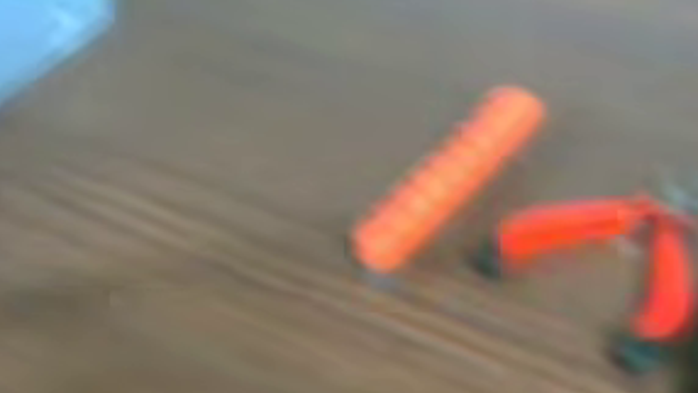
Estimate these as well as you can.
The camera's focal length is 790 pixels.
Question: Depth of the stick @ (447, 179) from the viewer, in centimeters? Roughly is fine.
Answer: 32

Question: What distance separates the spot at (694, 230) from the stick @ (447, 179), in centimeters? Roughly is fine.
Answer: 10

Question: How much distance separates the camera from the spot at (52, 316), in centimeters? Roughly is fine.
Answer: 29

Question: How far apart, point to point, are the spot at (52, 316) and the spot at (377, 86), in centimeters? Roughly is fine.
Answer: 20

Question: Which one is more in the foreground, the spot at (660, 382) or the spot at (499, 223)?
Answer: spot at (660, 382)

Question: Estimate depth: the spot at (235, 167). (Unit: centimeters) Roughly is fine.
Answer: 36

